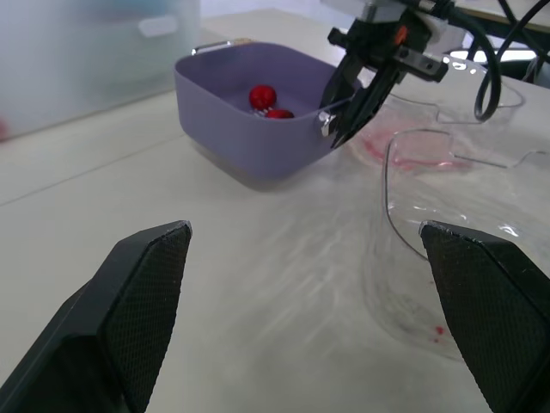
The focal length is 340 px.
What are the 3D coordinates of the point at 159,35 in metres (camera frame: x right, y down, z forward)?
(-0.138, -0.201, 0.396)

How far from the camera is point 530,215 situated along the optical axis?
302 millimetres

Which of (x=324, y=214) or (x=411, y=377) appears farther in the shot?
(x=324, y=214)

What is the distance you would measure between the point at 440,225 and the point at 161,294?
0.241 ft

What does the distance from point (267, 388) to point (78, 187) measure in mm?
227

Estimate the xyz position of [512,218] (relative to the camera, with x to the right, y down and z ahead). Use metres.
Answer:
(0.210, 0.011, 0.297)

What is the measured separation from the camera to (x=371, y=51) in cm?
25.9

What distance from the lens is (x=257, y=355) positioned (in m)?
0.185

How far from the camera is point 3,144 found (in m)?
0.326

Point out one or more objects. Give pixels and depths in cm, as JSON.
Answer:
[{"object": "purple colander", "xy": [241, 138], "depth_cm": 26.4}]

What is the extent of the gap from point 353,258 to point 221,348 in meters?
0.114

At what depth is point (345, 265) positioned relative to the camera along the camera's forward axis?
0.795ft

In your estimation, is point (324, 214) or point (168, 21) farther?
point (168, 21)

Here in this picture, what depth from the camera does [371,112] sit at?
270 mm

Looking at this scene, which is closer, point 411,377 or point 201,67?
point 411,377

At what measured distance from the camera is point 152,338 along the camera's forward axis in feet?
0.231

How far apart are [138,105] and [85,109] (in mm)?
61

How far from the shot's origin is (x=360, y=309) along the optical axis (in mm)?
215
